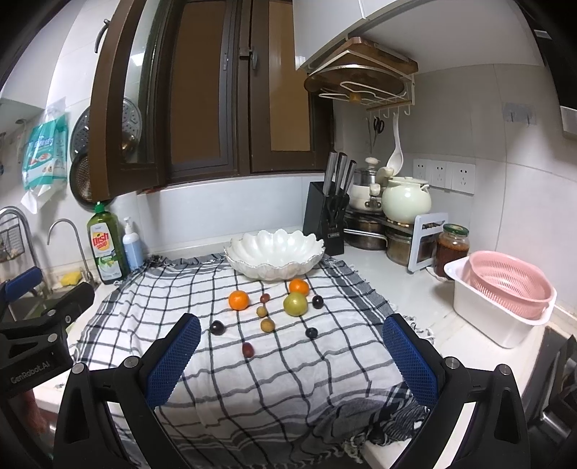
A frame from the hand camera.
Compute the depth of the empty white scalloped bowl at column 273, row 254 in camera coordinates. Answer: About 27.9 inches
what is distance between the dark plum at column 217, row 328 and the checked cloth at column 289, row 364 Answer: About 5.8 inches
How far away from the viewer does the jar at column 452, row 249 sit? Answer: About 19.0 inches
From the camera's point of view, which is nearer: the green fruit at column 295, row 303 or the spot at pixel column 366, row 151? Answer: The green fruit at column 295, row 303
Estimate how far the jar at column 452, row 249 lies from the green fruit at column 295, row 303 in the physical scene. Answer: About 17.3 inches
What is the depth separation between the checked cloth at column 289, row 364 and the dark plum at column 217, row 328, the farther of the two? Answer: About 2.3 inches
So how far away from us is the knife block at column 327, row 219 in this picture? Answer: About 26.5 inches
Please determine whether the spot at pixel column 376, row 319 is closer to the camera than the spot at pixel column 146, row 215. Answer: Yes
